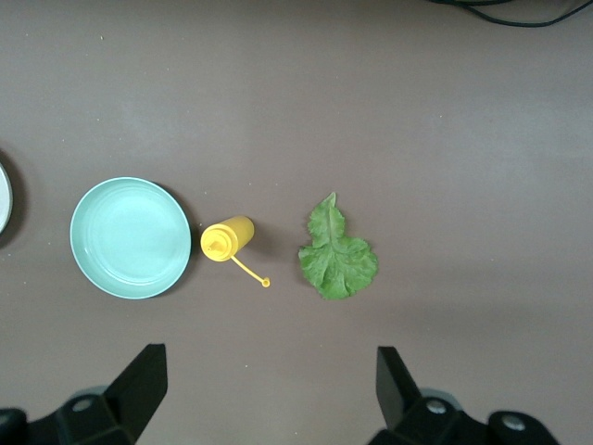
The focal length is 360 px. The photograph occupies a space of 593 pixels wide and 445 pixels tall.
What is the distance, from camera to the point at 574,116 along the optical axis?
54.7 centimetres

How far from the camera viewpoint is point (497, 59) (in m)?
0.542

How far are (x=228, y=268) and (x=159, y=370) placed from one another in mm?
457

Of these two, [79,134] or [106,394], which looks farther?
[79,134]

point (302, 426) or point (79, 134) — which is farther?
point (302, 426)

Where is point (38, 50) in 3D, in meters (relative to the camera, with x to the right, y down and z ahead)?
(-0.415, -0.276, 0.566)

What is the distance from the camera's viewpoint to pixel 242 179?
1.898 ft

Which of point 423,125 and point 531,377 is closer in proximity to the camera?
point 423,125

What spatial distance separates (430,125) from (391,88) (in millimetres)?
84

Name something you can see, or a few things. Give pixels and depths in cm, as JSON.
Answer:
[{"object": "yellow squeeze bottle", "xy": [228, 239], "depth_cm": 43.8}, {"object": "green lettuce leaf", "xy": [337, 258], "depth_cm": 57.6}, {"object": "mint green plate", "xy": [132, 237], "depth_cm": 59.1}]

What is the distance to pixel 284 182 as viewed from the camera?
22.71 inches

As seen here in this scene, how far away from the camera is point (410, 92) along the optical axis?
552 mm

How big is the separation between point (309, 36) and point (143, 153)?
321 millimetres

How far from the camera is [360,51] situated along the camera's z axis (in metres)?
0.547

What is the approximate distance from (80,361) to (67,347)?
3.3 centimetres

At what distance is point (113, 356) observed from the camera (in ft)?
2.050

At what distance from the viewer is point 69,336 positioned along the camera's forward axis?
62.3 cm

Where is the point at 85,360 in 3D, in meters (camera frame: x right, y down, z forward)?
(-0.376, 0.241, 0.628)
